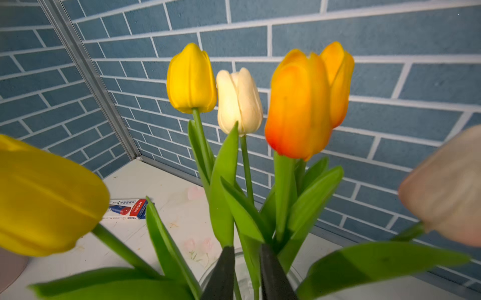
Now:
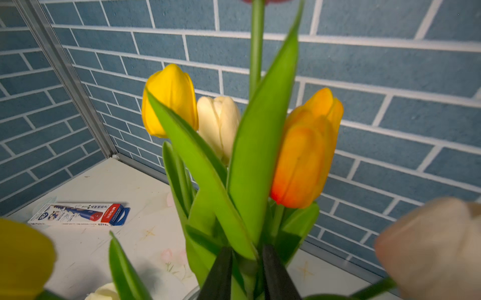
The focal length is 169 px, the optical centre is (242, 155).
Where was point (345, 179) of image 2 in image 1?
[365, 159]
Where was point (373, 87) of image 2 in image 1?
[390, 57]
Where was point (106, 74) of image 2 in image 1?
[129, 81]
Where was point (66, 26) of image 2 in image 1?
[94, 41]
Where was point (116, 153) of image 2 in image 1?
[139, 155]
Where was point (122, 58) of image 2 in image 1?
[143, 63]
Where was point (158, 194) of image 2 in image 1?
[179, 190]
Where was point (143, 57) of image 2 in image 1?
[162, 59]
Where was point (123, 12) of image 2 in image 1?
[143, 19]
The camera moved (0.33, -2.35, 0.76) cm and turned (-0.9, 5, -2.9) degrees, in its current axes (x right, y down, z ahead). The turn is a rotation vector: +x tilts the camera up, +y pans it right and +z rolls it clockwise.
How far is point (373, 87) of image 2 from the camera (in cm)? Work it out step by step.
Match in image 1: (390, 57)
Lens distortion: small, but non-square pixels can throw off triangulation
Depth ~ 18.2 cm
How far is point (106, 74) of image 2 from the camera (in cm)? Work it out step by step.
Match in image 1: (129, 81)
Lens distortion: small, but non-square pixels can throw off triangulation
Depth ~ 40.2 cm
